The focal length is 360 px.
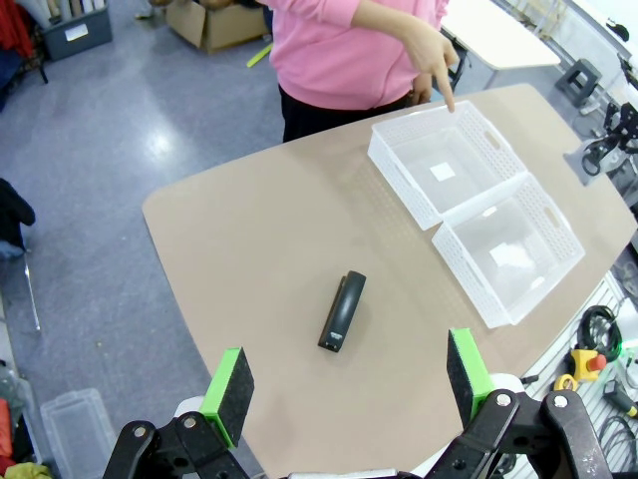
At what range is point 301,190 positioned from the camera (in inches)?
25.01

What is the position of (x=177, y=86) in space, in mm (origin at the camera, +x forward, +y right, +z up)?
(1919, -859, 957)

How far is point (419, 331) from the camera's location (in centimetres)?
56.0

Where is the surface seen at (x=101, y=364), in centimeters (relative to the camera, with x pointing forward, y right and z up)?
(120.8, -87.7, -47.6)

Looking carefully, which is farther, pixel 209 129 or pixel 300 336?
pixel 209 129

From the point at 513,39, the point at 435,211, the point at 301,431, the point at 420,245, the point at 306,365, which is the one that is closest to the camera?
the point at 301,431

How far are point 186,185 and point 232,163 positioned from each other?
0.305 ft

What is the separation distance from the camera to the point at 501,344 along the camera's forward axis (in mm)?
575

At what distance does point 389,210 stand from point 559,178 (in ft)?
1.791

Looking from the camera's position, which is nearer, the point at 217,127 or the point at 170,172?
the point at 170,172

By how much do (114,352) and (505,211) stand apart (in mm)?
1425

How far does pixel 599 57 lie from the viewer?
273.4 cm

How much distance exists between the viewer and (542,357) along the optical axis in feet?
2.354

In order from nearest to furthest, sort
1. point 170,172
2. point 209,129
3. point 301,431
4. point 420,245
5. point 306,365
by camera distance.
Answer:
1. point 301,431
2. point 306,365
3. point 420,245
4. point 170,172
5. point 209,129

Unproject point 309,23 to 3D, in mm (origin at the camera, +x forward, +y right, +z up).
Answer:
(609, -22, 428)

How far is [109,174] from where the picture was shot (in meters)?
1.585

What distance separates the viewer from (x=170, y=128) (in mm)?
1768

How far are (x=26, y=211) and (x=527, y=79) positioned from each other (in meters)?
3.893

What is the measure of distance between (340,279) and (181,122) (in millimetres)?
1627

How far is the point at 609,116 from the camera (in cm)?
51.4

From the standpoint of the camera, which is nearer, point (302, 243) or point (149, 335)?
point (302, 243)

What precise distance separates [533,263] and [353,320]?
16.31 inches

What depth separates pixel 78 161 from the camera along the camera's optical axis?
1.583 m
